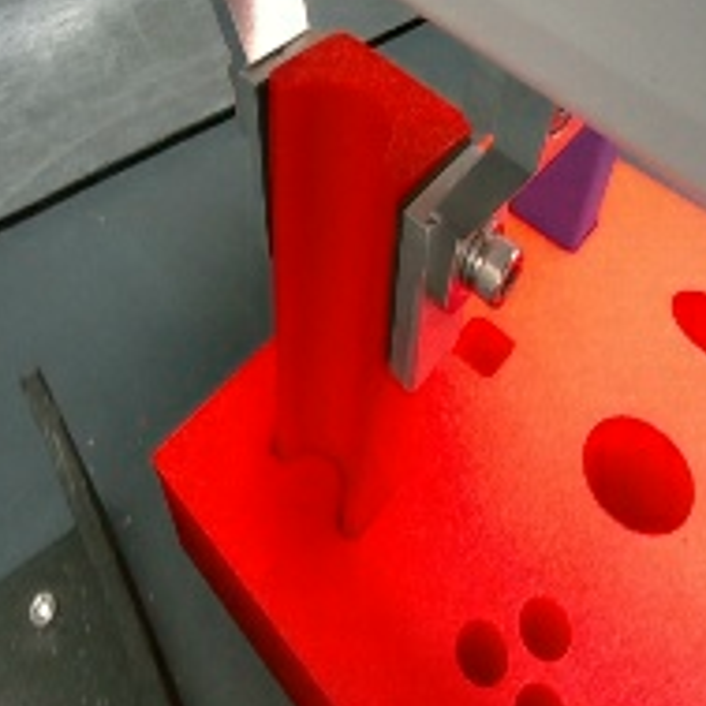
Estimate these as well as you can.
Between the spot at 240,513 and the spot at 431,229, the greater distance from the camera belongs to the spot at 240,513.
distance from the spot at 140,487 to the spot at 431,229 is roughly 185 mm
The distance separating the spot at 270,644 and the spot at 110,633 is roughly 68 mm.
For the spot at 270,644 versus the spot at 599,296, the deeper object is the spot at 599,296.
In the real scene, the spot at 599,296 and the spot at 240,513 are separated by 149 mm, point to point.
